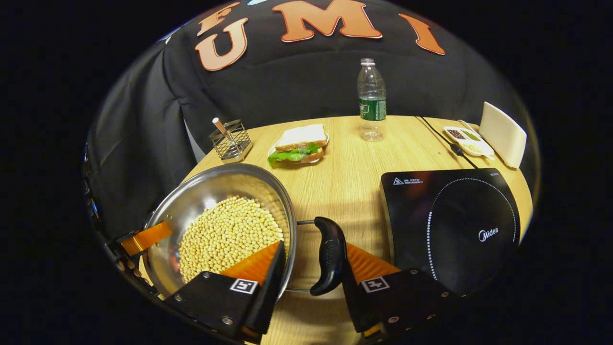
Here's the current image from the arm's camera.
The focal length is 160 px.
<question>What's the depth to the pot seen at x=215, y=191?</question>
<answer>Its depth is about 11.0 inches.</answer>
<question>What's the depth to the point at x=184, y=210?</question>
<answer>Its depth is about 10.0 inches.</answer>
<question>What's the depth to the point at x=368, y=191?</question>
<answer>Its depth is about 9.7 inches.</answer>
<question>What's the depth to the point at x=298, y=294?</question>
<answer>Its depth is about 5.9 inches.</answer>
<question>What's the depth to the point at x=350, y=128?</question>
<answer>Its depth is about 17.2 inches.</answer>
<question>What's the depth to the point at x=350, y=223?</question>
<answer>Its depth is about 8.4 inches.</answer>
